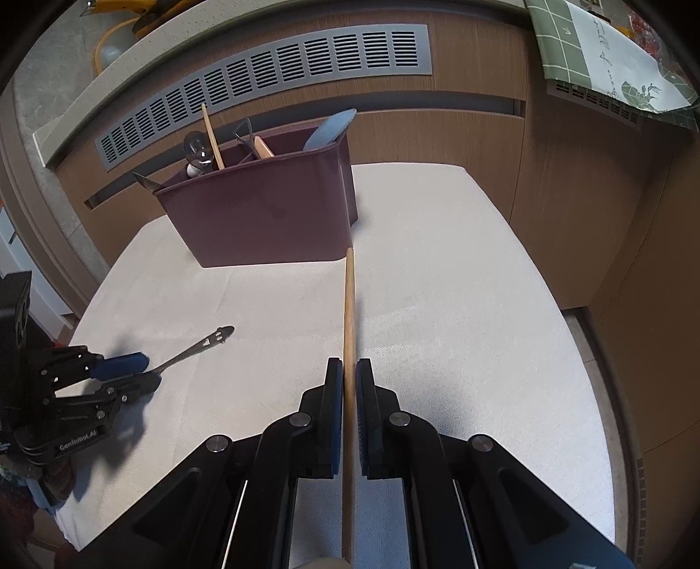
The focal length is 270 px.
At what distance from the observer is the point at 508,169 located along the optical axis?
34.5 cm

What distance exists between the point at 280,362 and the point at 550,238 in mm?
557

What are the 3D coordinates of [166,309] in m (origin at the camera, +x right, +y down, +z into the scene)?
(-0.189, 0.013, 0.235)

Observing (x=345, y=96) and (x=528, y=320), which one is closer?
(x=528, y=320)

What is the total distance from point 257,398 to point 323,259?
0.435 feet

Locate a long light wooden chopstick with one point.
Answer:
(348,307)

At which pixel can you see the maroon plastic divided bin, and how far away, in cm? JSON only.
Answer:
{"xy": [263, 218], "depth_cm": 20.9}

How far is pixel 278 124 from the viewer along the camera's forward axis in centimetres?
32.2

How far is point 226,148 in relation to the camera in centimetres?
23.0

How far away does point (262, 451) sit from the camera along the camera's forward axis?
0.06 m

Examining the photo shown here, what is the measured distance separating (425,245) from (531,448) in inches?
7.36

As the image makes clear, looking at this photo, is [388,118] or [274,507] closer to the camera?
[274,507]

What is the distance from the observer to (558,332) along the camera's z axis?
6.09 inches

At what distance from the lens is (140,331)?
0.22 m

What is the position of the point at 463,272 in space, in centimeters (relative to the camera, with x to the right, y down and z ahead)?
(9.5, -2.0, 20.7)

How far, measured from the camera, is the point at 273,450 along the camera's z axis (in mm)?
63

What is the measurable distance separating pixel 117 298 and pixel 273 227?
0.882ft

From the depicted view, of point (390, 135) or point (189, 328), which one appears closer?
point (189, 328)

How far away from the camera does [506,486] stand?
0.153 ft

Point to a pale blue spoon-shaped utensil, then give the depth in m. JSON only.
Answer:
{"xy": [331, 129], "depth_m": 0.159}
